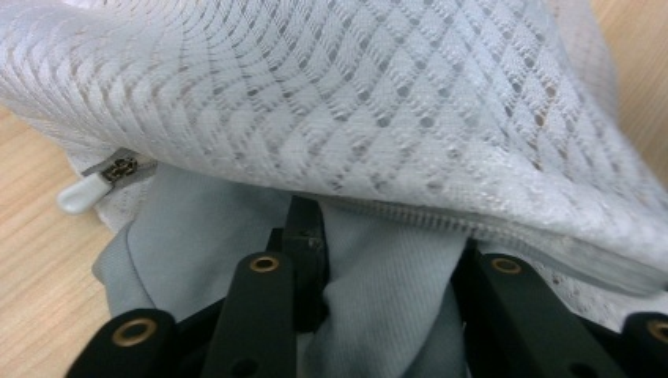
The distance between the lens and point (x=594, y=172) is 8 cm.
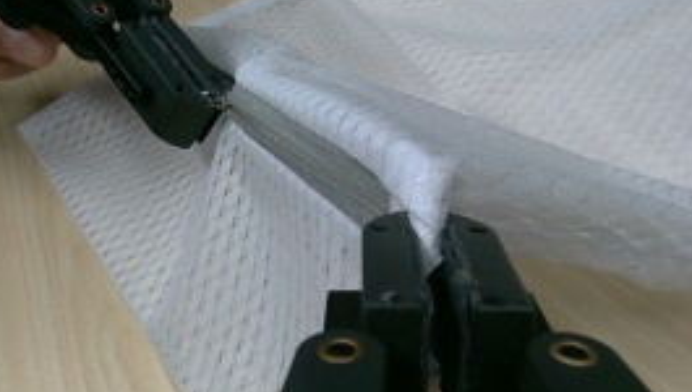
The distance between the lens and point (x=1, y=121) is 30 cm.
